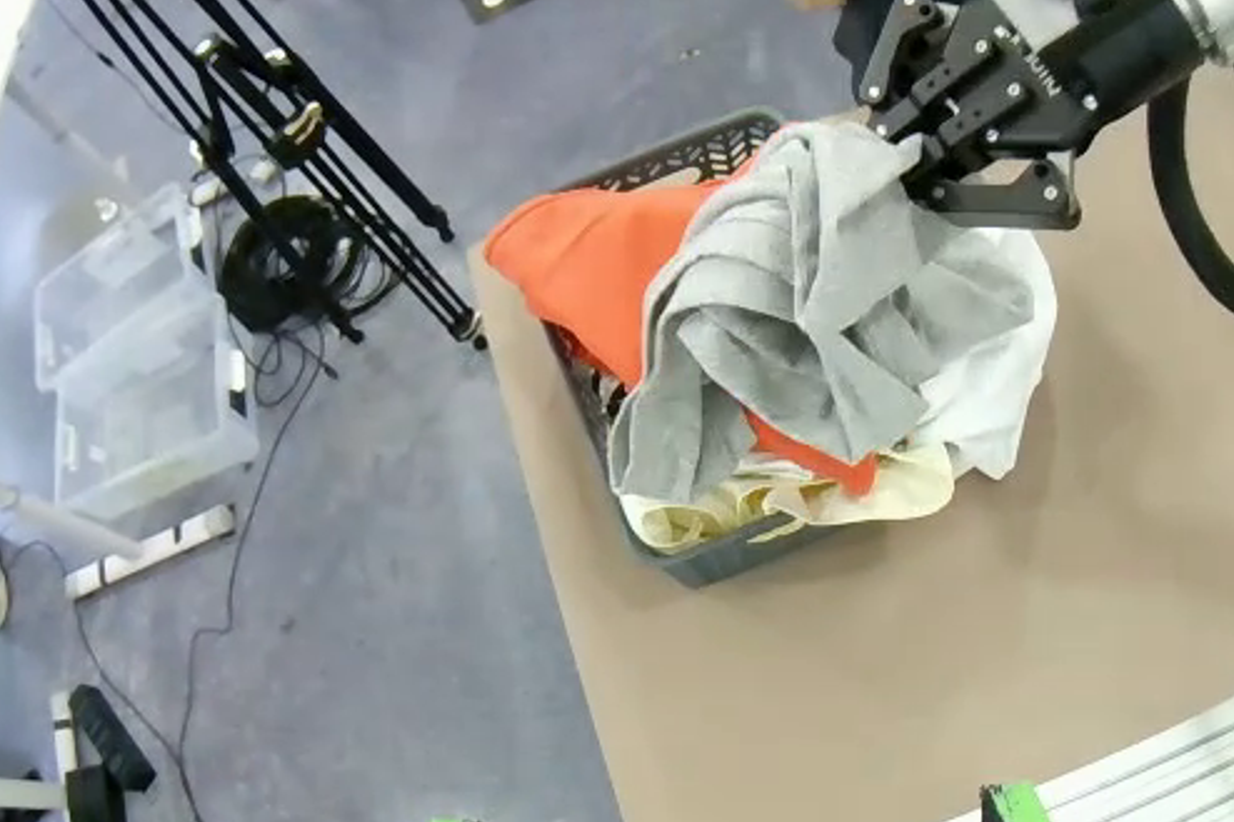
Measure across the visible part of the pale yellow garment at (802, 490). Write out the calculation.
Real size ≈ 19.7 cm
Opposite edges: (627, 515), (951, 469)
Size in the image = √((951 - 627)² + (515 - 469)²) = 327 px
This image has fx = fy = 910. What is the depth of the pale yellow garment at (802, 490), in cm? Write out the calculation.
Depth = focal length × real size / size in the image = 910 × 19.7 / 327 = 54.8 cm
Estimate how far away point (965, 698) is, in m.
0.63
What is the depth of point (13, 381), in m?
2.03
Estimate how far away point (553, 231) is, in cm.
55.1
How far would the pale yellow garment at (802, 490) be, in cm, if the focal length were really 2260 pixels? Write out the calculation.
Depth = focal length × real size / size in the image = 2260 × 19.7 / 327 = 136.2 cm
